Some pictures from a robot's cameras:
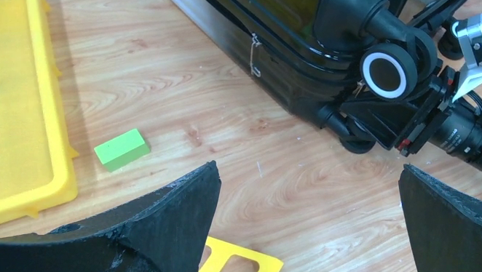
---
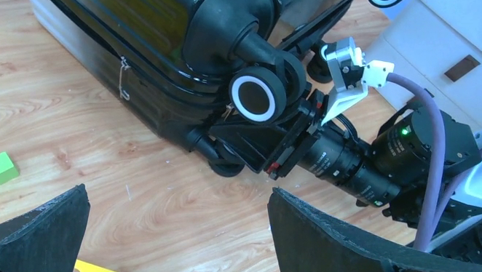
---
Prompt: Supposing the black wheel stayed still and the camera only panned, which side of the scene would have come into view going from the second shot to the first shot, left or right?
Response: left

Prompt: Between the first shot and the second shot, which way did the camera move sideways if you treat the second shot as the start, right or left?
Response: left

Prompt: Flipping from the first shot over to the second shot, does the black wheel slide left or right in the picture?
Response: left

